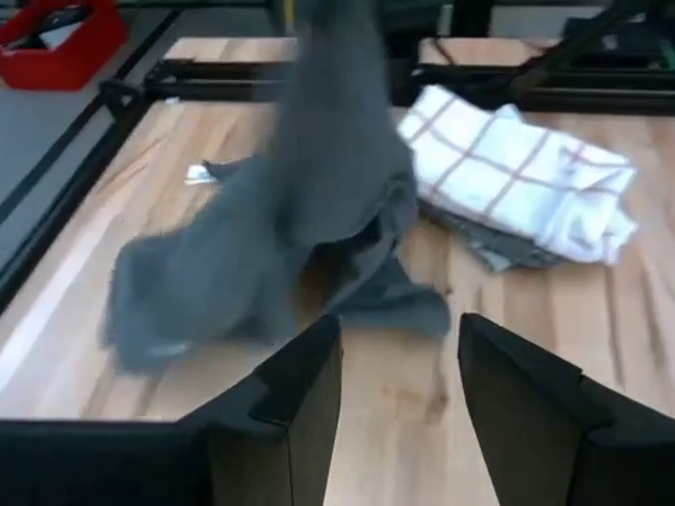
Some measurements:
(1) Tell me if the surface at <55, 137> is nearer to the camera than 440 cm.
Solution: Yep
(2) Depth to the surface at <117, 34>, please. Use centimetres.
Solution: Around 253.6 cm
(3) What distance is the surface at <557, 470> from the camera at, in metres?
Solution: Around 0.061 m
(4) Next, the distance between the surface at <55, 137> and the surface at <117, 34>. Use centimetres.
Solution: Around 86.7 cm
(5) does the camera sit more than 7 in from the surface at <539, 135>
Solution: Yep
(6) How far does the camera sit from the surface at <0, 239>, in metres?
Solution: Around 1.647 m
